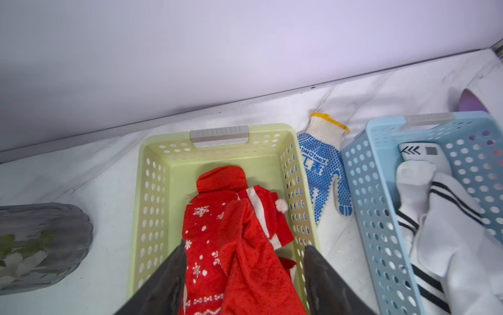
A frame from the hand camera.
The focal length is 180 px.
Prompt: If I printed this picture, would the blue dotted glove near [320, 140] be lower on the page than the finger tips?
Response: no

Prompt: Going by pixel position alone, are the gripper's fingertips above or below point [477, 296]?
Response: above

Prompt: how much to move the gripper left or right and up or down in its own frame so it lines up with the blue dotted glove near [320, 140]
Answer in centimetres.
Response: 13.3 right and 3.6 down

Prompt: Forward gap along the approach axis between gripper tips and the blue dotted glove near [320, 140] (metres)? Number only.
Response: 0.237

